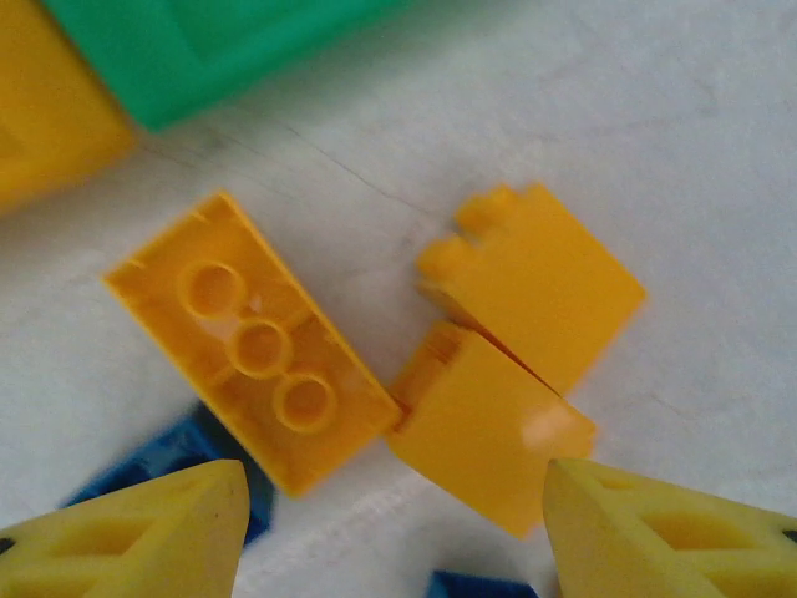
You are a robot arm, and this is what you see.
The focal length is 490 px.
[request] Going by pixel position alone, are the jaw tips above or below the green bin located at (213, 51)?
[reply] The jaw tips appear below the green bin located at (213, 51) in the photo.
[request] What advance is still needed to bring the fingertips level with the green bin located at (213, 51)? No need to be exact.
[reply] The green bin located at (213, 51): 30 millimetres.
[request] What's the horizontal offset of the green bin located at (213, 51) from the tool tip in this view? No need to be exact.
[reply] It's 33 millimetres to the left.
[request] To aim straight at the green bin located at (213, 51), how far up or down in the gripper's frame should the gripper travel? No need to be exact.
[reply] Estimate: 74 millimetres up.
